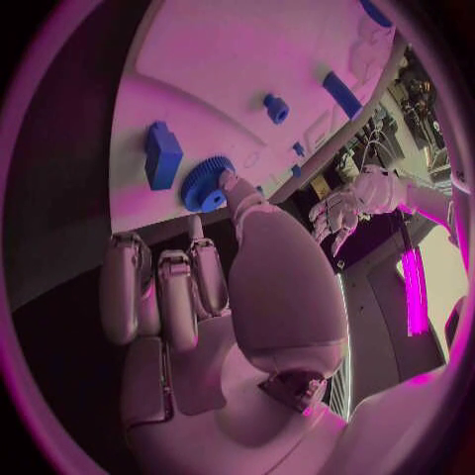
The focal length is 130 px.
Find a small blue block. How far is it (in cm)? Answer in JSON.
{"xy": [163, 150], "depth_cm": 5.2}
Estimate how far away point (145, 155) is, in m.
0.069
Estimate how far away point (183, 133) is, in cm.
7.5
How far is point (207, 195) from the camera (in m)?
0.118
